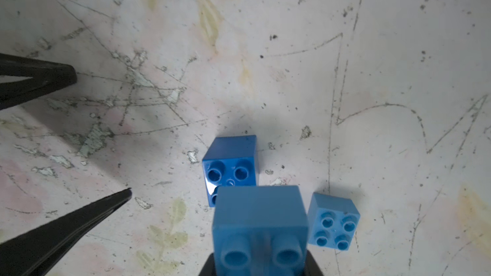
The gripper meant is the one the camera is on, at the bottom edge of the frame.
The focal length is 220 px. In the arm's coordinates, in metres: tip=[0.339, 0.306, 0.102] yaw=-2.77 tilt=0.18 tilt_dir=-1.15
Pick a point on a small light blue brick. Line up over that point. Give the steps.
Small light blue brick: at (332, 214)
Going straight down, the gripper lands at: (257, 265)
Offset right in the picture ~ 0.055 m
Offset up in the picture ~ -0.020 m (as if seen from straight overhead; perspective puts the point's pixel above the landing spot)
Picture right, in the arm's axes = (cos(yaw), sin(yaw)) = (cos(-2.77), sin(-2.77)) = (-0.932, -0.363)
Picture up, in the arm's axes = (-sin(yaw), cos(yaw)) = (0.363, -0.932)
Move = offset right * picture right + offset up * picture up = 0.055 * (-0.932, -0.363) + (-0.020) * (0.363, -0.932) = (-0.059, -0.001) m
New position = tip + move = (0.339, 0.306) + (-0.059, -0.001) = (0.280, 0.305) m
Length of the move = sqrt((-0.059)**2 + (-0.001)**2) = 0.059 m
Lined up to begin with (within 0.02 m)? 0.059 >= 0.02, so no
